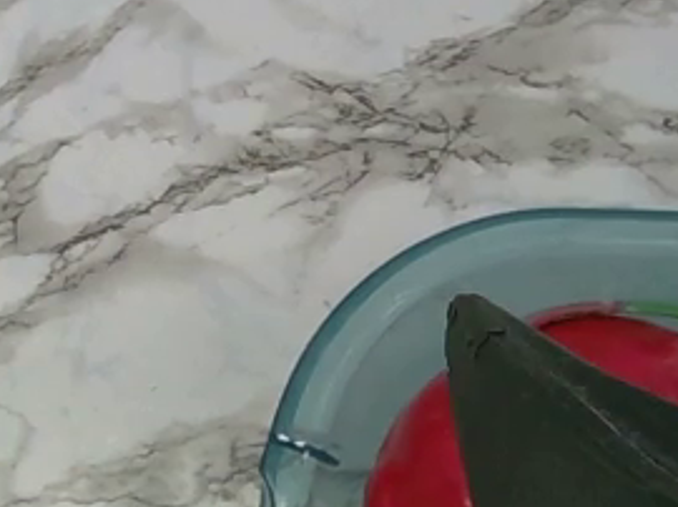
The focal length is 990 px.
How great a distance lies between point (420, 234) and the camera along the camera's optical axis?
378mm

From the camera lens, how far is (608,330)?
0.272 m

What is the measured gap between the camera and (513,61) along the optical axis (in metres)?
0.394

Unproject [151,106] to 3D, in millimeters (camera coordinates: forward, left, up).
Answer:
(425, 82, 65)

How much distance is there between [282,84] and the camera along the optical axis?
1.360ft

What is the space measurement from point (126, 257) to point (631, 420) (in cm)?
32.4

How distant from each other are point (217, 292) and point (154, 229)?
0.133 feet

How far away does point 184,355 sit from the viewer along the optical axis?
0.382 m

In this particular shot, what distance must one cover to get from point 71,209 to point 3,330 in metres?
0.058

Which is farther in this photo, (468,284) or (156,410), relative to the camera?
(156,410)

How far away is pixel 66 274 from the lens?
40.5 centimetres

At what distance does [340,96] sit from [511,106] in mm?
68

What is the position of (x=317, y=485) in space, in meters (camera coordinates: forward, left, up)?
(0.274, 0.006, -0.063)

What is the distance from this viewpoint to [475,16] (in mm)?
405

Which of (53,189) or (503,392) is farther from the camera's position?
(53,189)

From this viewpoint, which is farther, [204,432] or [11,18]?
[11,18]

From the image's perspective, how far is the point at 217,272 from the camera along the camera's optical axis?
0.391 meters
